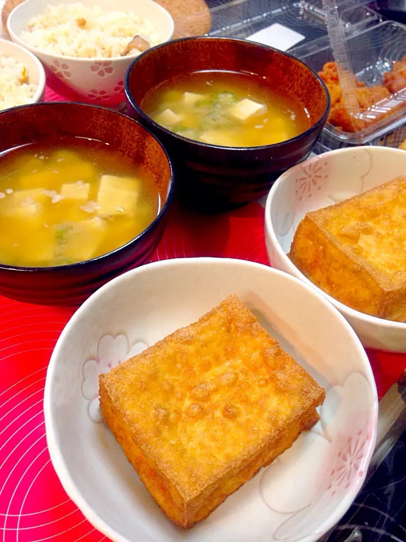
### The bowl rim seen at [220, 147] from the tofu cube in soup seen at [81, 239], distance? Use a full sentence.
In the real scene, the bowl rim seen at [220, 147] and the tofu cube in soup seen at [81, 239] are separated by 3.4 in, point to point.

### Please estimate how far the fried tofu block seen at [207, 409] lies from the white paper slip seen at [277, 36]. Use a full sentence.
The real-world distance between the fried tofu block seen at [207, 409] and the white paper slip seen at [277, 36] is approximately 14.1 in.

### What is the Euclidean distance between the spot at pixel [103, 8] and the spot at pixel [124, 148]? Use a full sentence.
The vector from the spot at pixel [103, 8] to the spot at pixel [124, 148] has a length of 7.0 in.

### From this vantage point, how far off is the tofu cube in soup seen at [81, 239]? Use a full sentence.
The camera's distance to the tofu cube in soup seen at [81, 239] comes out to 12.8 in.

